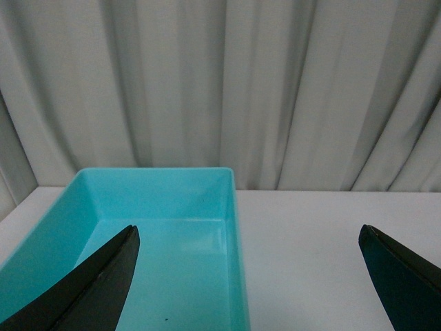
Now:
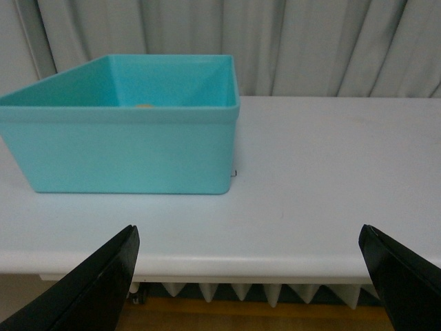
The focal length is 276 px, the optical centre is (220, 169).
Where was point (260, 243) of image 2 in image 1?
hidden
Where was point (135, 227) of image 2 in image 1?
on the gripper
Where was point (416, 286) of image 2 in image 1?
on the gripper
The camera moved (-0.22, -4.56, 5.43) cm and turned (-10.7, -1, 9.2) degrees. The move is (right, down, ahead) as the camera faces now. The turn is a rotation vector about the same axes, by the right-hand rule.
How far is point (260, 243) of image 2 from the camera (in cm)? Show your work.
Same point in image 1: hidden, so can't triangulate
Depth ≈ 28.5 cm
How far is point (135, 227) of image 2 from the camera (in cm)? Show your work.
Same point in image 1: it moves with the camera, so can't triangulate
Depth ≈ 10.3 cm
